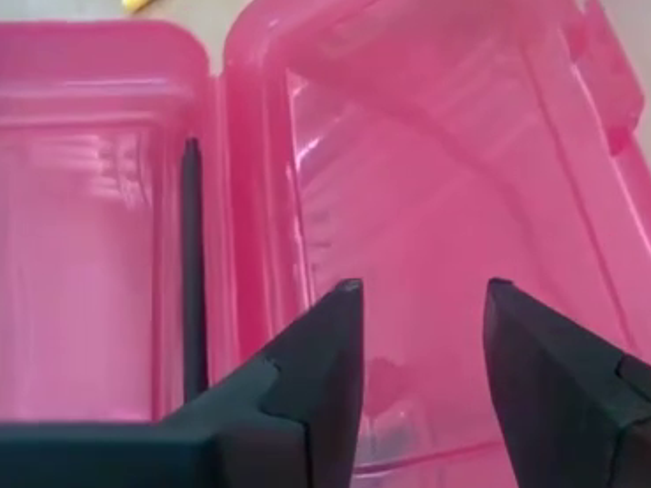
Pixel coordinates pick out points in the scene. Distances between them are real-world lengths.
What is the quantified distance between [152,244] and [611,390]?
215mm

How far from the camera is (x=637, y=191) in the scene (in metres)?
0.179

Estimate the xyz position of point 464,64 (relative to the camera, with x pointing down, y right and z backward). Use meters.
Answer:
(-0.074, 0.057, -0.227)

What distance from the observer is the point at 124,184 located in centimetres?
26.2

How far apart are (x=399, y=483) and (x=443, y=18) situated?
18.4 cm

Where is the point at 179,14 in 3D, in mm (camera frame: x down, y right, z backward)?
(-127, -80, -318)

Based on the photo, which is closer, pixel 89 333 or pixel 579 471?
pixel 579 471

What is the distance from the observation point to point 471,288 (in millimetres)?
193

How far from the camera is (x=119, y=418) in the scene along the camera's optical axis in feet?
0.730

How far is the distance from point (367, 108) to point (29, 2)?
28.4 cm

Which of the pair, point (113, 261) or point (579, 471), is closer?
point (579, 471)

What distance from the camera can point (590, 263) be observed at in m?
0.179

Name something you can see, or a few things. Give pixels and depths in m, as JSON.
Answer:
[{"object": "black pen", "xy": [191, 258], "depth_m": 0.238}]

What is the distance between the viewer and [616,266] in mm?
175

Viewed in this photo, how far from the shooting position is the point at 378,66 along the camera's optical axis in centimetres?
24.6

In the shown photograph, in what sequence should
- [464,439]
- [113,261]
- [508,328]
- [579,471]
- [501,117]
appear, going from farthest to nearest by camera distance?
[113,261] > [501,117] > [464,439] > [508,328] > [579,471]

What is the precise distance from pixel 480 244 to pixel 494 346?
0.337 ft

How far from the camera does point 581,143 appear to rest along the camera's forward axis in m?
0.194
